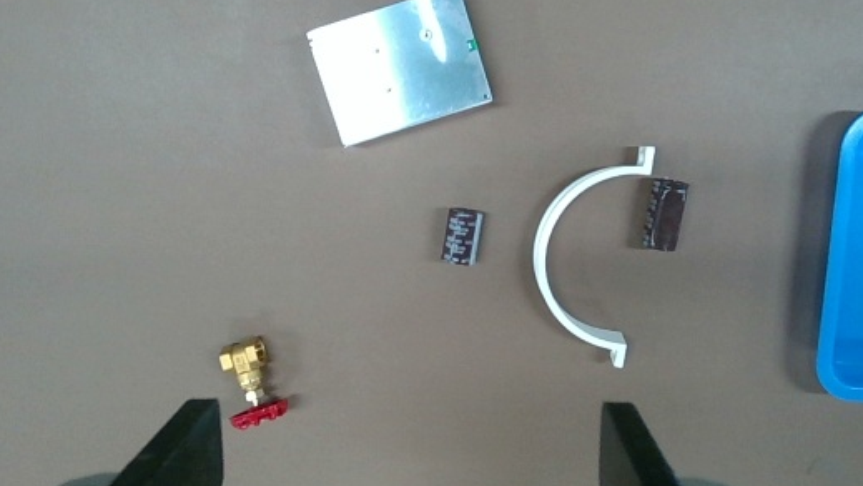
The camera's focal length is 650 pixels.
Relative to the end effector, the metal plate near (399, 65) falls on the left.
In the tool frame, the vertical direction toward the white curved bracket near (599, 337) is down.
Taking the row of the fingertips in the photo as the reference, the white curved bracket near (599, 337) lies above it.
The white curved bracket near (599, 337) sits 439 mm from the gripper's fingertips.
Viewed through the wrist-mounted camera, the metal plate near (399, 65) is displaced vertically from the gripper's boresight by 134 mm up.
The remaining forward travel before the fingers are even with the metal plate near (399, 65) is 378 mm.
